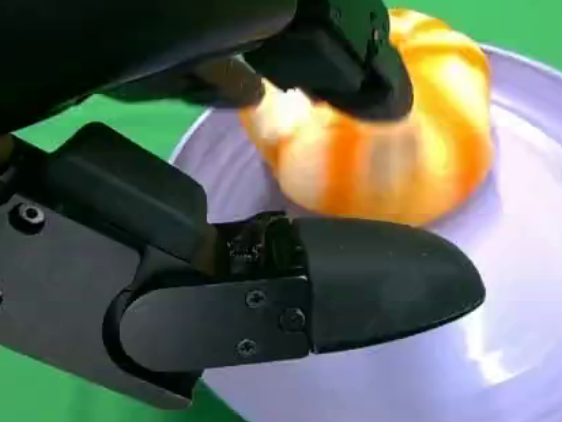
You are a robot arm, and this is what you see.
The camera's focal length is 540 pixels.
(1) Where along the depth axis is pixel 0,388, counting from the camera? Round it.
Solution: roughly 21 cm
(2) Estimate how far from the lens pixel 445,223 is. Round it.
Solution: roughly 21 cm
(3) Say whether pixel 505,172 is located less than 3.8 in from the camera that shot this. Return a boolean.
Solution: false
